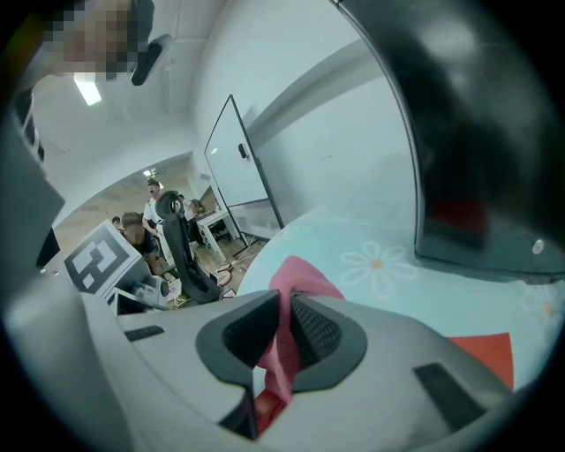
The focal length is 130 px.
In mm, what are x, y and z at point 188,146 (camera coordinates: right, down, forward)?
(-1830, -1543, 2057)

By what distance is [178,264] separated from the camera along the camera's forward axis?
2.078 feet

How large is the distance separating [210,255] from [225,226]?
0.840 meters

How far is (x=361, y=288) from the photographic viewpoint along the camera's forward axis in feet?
0.649

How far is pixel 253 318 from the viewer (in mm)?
72

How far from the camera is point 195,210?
3286 millimetres

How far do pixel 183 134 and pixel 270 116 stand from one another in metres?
2.328

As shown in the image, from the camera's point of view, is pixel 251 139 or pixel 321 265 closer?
pixel 321 265

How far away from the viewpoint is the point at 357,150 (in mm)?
612

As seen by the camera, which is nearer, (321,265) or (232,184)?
(321,265)

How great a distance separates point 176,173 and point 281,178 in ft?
12.418

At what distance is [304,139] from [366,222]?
0.741 metres

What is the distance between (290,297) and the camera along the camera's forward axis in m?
0.102

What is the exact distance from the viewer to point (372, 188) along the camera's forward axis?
0.601 meters

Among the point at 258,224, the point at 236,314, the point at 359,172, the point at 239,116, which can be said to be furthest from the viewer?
the point at 258,224

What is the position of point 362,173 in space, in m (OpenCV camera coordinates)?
(0.446, -0.291, 0.657)

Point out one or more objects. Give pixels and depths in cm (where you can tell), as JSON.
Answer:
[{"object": "book", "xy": [480, 354]}, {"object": "cloth", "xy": [296, 281], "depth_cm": 11.3}]

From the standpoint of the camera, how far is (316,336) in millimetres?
69
